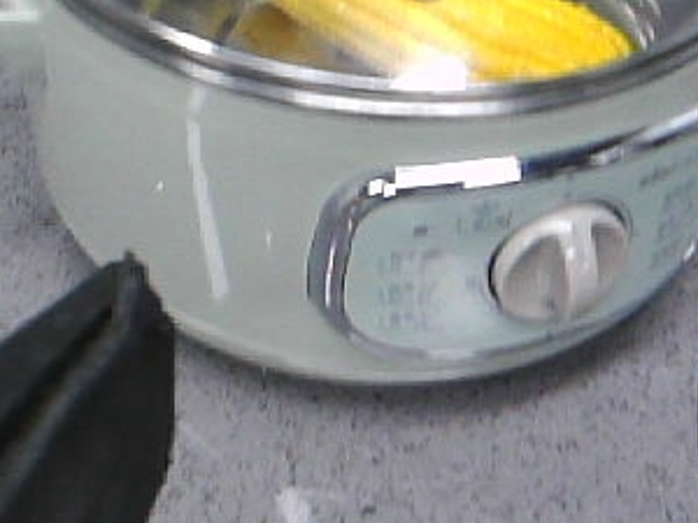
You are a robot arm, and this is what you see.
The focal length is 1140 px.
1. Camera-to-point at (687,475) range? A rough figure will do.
Roughly 0.35m
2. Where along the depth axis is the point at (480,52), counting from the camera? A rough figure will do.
Roughly 0.34m
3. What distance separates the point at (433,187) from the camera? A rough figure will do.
Roughly 0.28m
